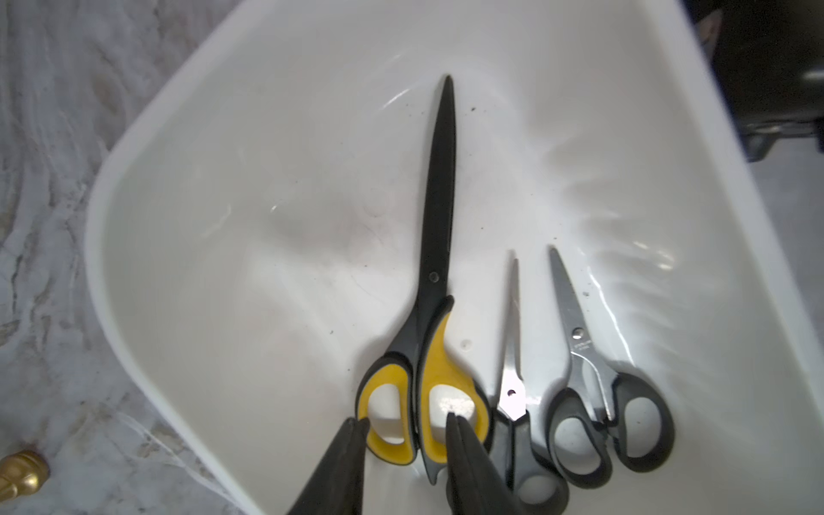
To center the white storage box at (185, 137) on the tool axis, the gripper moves 2.4in left and 3.2in up.
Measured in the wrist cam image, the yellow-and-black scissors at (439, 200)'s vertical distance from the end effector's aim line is 2.1in up.
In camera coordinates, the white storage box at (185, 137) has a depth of 3.1in.
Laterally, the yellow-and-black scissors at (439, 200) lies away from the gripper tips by 0.5in right.
